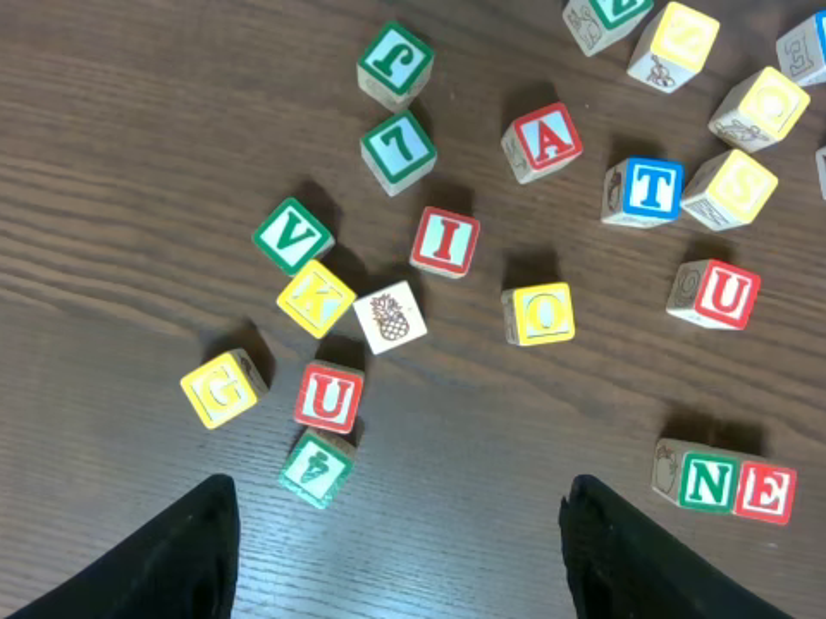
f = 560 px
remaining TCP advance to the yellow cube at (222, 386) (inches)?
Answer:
Around 6.6 in.
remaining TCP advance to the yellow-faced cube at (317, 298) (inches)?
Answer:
Around 7.4 in.
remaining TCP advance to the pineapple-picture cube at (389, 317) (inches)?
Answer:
Around 7.3 in.
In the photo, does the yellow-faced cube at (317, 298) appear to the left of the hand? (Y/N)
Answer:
Y.
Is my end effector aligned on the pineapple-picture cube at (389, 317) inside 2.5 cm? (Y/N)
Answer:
N.
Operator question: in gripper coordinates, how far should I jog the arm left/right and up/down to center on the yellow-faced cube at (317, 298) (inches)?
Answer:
Left: 1.6 in, then down: 1.9 in.
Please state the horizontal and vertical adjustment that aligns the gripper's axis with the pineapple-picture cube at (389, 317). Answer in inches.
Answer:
Left: 0.1 in, then down: 2.2 in.
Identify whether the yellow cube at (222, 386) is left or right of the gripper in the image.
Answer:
Left.
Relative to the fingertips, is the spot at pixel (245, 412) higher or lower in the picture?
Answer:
Higher.
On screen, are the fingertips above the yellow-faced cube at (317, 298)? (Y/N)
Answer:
N.
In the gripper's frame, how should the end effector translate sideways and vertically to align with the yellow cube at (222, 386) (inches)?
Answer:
Left: 3.5 in, then down: 3.4 in.
